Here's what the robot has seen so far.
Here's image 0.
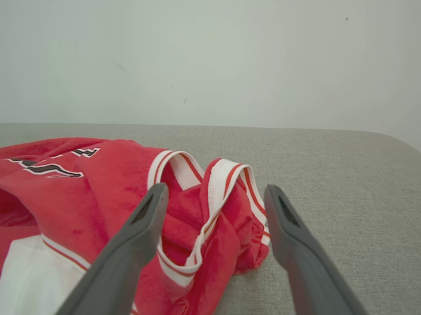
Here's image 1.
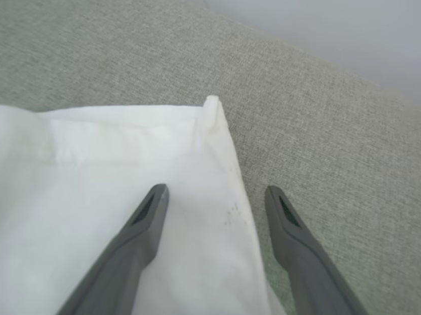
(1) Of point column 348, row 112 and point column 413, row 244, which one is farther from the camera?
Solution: Of point column 413, row 244 and point column 348, row 112, the one with the larger depth is point column 348, row 112.
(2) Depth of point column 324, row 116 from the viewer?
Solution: Point column 324, row 116 is at a depth of 12.5 cm.
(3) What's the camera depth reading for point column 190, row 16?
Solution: Along the camera's viewing axis, point column 190, row 16 is 15.6 cm out.
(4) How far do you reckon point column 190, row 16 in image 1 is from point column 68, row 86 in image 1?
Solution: A straight line from point column 190, row 16 in image 1 to point column 68, row 86 in image 1 would be 8.1 cm long.
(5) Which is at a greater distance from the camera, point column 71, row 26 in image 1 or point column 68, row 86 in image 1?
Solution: Between point column 71, row 26 in image 1 and point column 68, row 86 in image 1, the one lying at greater depth is point column 71, row 26 in image 1.
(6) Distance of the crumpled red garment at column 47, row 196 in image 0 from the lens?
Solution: The crumpled red garment at column 47, row 196 in image 0 appears at a camera distance of 18.2 cm.
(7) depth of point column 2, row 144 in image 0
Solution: The camera is separated from point column 2, row 144 in image 0 by 42.1 cm.
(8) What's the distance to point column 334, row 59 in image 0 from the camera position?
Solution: Point column 334, row 59 in image 0 lies at roughly 60.4 cm from the camera.
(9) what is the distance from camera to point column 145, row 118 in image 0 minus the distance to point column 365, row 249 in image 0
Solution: Behind point column 365, row 249 in image 0, at a greater camera distance, sits point column 145, row 118 in image 0, by 48.2 cm.
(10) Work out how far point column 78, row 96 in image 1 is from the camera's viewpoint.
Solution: Measured from the camera, point column 78, row 96 in image 1 is 12.5 cm away.
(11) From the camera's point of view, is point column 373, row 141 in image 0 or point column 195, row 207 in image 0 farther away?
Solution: Checking point column 195, row 207 in image 0 against point column 373, row 141 in image 0, the farther from the camera turns out to be point column 373, row 141 in image 0.
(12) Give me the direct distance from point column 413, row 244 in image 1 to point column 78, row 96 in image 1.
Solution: The real-world distance between point column 413, row 244 in image 1 and point column 78, row 96 in image 1 is approximately 16.8 cm.
